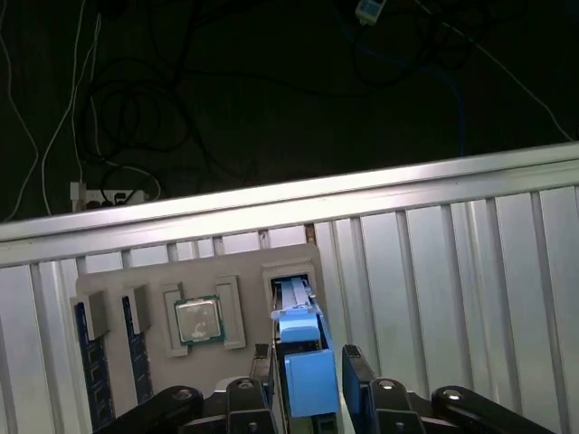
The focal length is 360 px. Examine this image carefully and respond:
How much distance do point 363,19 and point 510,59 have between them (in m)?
0.496

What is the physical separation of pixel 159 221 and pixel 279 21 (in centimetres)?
103.8

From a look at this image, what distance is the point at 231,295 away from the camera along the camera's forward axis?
290 mm

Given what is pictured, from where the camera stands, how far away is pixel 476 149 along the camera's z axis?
1.149m

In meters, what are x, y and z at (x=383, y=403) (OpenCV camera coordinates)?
(0.026, 0.050, 0.098)

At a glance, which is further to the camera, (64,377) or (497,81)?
(497,81)

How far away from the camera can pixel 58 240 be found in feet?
1.003

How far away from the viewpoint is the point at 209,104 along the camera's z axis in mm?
1132

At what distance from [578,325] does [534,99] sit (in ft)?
3.651

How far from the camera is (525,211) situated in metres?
0.310

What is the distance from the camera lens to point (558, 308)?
31.1 centimetres

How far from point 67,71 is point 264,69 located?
0.635m

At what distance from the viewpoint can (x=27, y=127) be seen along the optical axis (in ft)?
3.748

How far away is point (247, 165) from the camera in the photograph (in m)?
1.136

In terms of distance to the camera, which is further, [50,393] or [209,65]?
[209,65]

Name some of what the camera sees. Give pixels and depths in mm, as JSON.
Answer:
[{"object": "tray", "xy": [243, 267], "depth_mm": 300}]

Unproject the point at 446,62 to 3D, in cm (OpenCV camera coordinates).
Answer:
(50.4, -51.1, 113.9)
